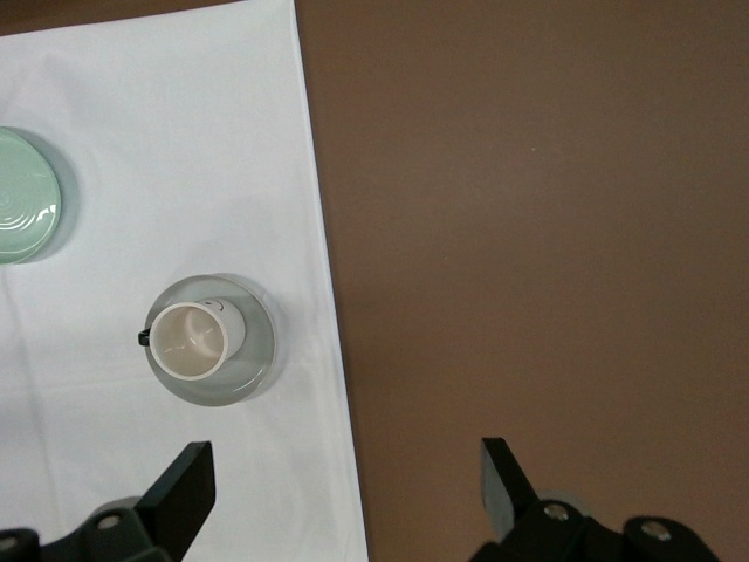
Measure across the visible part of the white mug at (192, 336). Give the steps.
Physical span: about 11.2 cm
Endpoints: (162, 368), (227, 302)
Span in pixels = sqrt((227 - 162)^2 + (368 - 302)^2) = 93 px
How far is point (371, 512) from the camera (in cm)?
64.6
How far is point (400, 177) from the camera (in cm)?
59.0
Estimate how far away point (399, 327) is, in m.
0.613
